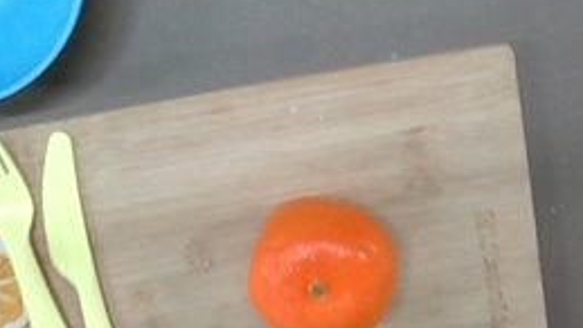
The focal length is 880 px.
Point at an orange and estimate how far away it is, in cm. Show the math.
Pixel: (323, 263)
Endpoints: (254, 249), (393, 296)
Apparent span = √((393 − 254)² + (296 − 249)²) = 147 px
True span ≈ 7.1 cm
Distance = focal length × true span / apparent span = 880 × 7.1 / 147 = 42.5 cm
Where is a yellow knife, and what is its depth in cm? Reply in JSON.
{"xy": [68, 237], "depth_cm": 45.5}
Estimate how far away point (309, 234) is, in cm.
41.4
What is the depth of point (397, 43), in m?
0.45
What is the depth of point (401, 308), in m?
0.48
